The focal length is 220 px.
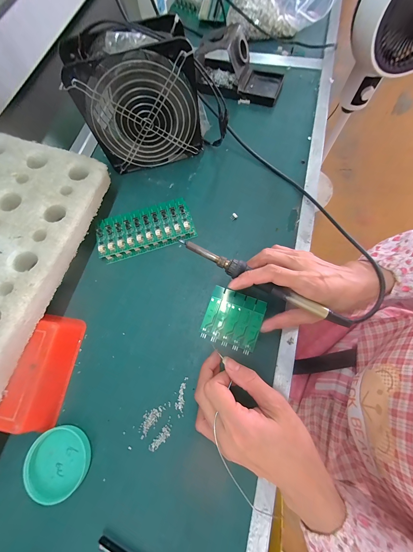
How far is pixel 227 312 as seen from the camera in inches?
10.89

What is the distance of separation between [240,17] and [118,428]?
2.371 feet

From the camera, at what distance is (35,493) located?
229 mm

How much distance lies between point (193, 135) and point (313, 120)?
0.716ft

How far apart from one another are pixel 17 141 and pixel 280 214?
392mm

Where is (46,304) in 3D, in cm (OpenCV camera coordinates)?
(-19.1, 3.3, 26.2)

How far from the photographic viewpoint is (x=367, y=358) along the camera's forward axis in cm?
29.5

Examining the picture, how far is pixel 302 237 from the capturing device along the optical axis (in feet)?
1.019

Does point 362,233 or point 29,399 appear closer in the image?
point 29,399

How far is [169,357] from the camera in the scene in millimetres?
275

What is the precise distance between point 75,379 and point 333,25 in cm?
82.8

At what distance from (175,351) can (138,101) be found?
0.317 m

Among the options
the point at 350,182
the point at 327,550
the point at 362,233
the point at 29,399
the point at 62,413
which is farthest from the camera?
the point at 350,182

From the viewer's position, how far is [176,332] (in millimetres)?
284

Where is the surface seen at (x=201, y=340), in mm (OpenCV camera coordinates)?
(-6, 81, 278)

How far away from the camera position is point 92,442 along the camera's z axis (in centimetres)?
24.9

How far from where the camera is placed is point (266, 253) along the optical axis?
9.61 inches

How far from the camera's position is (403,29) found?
1.752 ft

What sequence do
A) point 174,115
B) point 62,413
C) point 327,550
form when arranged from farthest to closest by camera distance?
point 174,115 → point 62,413 → point 327,550

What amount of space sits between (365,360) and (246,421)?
0.700 feet

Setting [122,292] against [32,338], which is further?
[122,292]

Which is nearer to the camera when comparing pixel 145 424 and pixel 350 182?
pixel 145 424

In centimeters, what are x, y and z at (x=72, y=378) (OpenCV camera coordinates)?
(-16.6, 12.7, 27.2)
